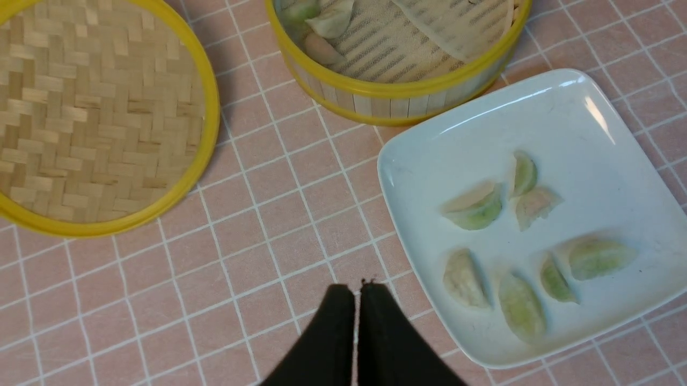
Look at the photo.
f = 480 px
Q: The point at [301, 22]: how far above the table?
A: 1.9 inches.
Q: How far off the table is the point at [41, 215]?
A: 0.7 inches.
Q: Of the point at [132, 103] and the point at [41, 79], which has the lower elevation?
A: The point at [132, 103].
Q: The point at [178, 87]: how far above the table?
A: 1.0 inches.
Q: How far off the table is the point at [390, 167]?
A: 0.7 inches.
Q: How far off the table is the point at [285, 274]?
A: 0.0 inches.
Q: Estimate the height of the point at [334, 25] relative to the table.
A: 1.9 inches.
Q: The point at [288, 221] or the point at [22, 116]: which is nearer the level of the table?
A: The point at [288, 221].
